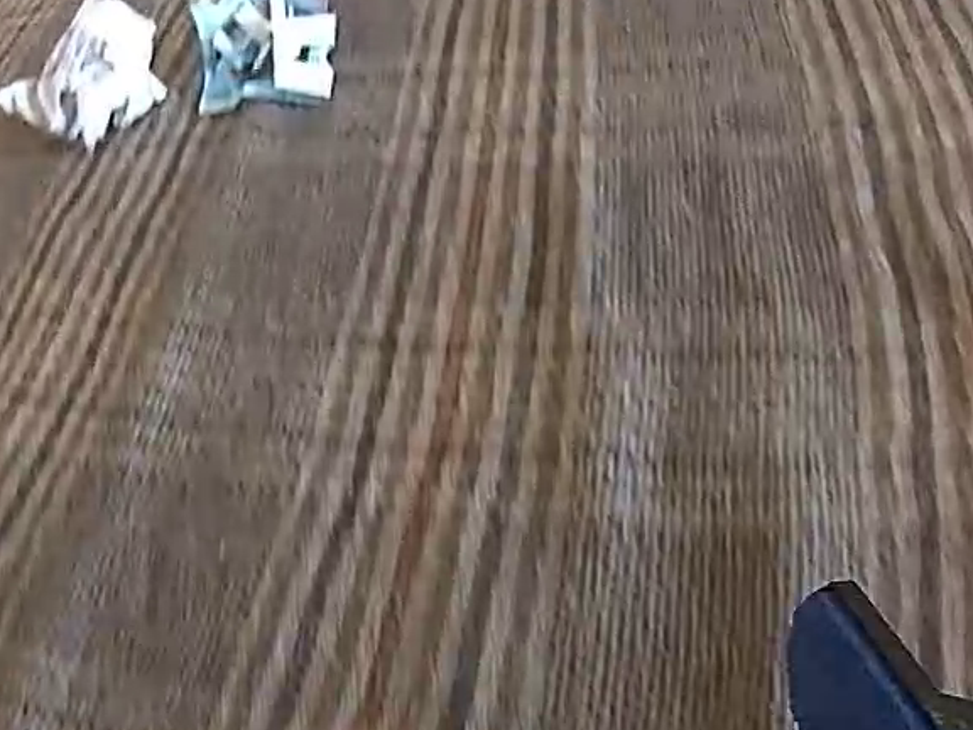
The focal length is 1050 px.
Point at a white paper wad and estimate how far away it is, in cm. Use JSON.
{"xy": [85, 85], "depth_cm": 32.6}
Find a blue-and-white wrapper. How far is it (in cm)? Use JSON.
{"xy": [271, 43], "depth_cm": 32.5}
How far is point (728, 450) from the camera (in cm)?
19.7
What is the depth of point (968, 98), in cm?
23.9
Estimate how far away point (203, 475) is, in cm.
23.4
